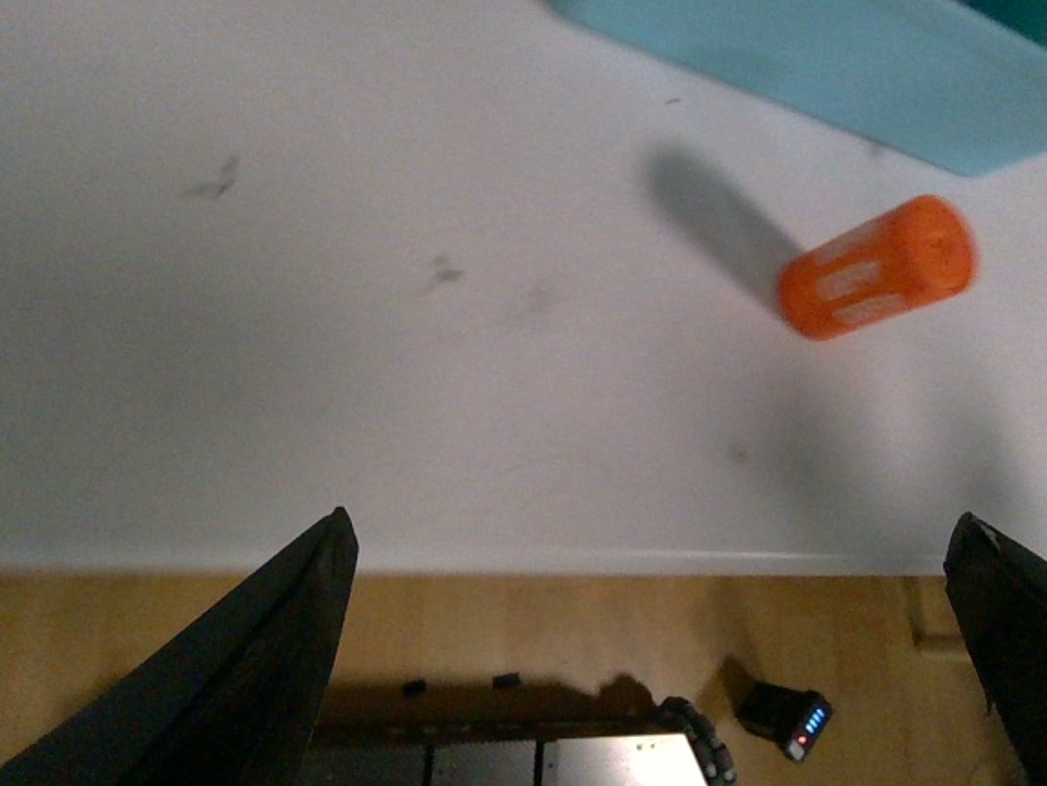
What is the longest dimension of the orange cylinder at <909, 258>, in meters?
0.089 m.

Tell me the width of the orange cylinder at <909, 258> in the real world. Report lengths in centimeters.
4.1 cm.

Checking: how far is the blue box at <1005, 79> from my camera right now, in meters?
0.346 m.

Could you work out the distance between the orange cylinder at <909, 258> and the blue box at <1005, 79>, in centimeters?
13.0 cm.

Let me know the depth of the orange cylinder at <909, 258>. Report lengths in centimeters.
29.3 cm.

